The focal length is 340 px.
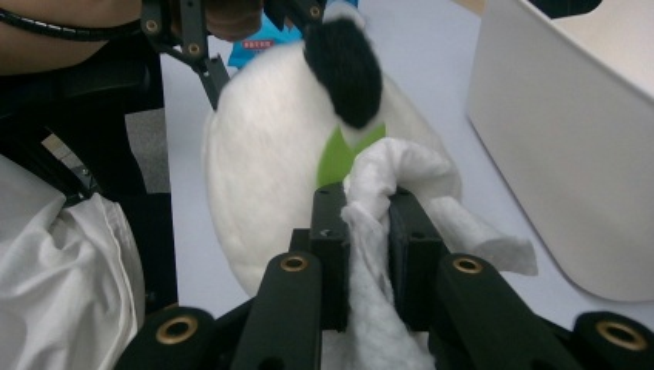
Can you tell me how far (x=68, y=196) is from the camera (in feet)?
4.407

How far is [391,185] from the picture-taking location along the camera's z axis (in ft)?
0.309

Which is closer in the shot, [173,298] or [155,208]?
[173,298]

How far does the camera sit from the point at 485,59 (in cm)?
30.2

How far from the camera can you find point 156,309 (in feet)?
1.218

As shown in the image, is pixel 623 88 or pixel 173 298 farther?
pixel 173 298

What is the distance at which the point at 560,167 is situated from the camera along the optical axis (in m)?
0.223

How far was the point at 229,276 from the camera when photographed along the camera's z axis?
27.9 cm

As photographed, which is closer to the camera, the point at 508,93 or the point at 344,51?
the point at 344,51

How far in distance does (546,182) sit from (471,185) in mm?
76

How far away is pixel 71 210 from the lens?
0.394 meters

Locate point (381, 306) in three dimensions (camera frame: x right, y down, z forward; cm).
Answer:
(1.2, 2.7, 7.4)

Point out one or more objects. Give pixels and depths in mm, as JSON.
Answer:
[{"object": "crumpled white wipe", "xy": [401, 178], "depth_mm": 105}]

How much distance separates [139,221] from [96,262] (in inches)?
3.93

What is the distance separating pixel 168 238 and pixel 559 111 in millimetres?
423

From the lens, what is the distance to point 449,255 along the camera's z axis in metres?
0.071

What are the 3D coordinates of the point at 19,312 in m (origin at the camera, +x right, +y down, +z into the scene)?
(-0.260, 0.108, 0.282)

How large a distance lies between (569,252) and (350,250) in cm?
22.3
